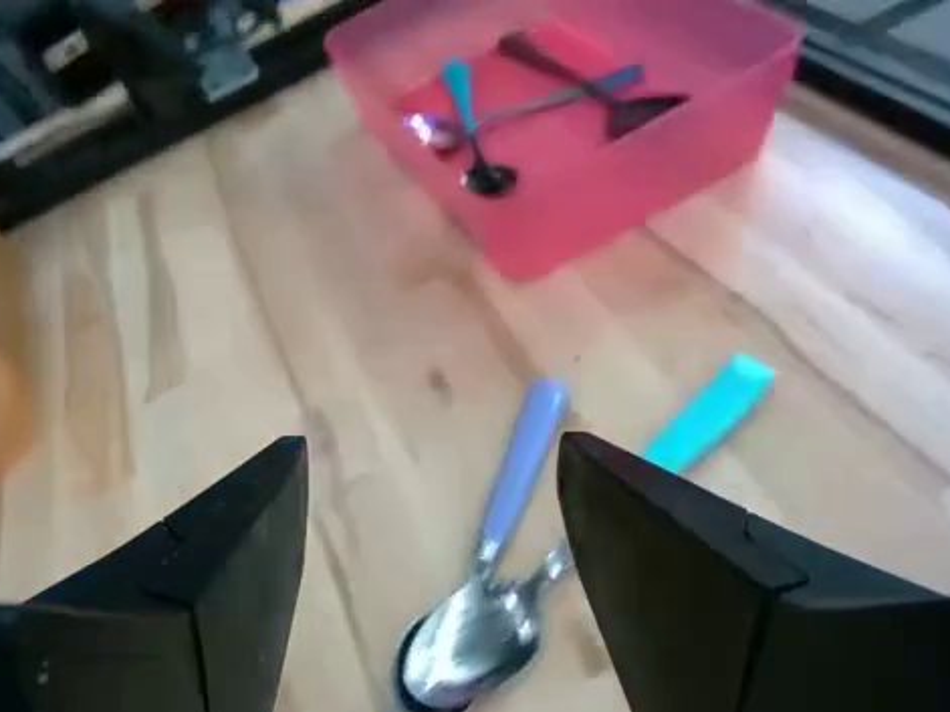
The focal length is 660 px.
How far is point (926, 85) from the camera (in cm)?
34.7
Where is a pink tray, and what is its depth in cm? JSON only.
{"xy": [713, 47], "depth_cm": 38.4}
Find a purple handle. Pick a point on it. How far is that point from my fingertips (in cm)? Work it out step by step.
Where the fingertips would meet: pixel (455, 474), depth ≈ 10.9 cm
Purple handle: pixel (545, 404), depth ≈ 31.0 cm
Ahead = object depth − fingertip depth = 31.0 − 10.9 = 20.1 cm
Right of the fingertips ≈ 6.2 cm
Down from the fingertips ≈ 0.1 cm
Distance = √(ahead² + right² + down²) = √(20.1² + 6.2² + 0.1²) = 21.0 cm
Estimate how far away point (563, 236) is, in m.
0.347
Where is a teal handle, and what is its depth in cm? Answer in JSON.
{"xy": [731, 396], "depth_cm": 28.4}
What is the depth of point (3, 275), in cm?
49.8
